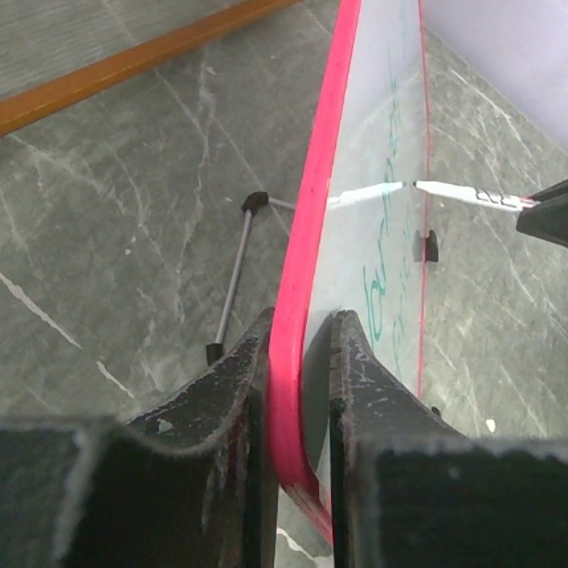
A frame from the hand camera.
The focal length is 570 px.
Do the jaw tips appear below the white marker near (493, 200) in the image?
Yes

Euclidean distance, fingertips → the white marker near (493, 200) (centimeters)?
22.3 cm

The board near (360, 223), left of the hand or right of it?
Right

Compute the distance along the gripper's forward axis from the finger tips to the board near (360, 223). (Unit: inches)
1.3 in

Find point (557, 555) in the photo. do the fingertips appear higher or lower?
Higher

